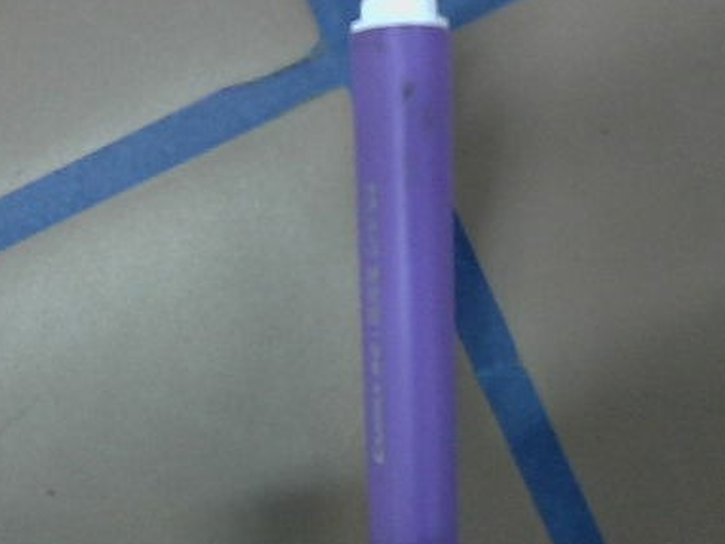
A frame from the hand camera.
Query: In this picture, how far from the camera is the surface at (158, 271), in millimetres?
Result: 194 mm
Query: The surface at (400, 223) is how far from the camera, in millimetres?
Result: 144 mm
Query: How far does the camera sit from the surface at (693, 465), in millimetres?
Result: 190 mm
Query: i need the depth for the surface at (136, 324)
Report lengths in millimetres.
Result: 195 mm
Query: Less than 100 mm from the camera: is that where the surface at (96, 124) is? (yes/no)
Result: No
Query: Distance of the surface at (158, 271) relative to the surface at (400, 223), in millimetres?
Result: 72 mm
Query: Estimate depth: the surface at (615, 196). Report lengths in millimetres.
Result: 188 mm
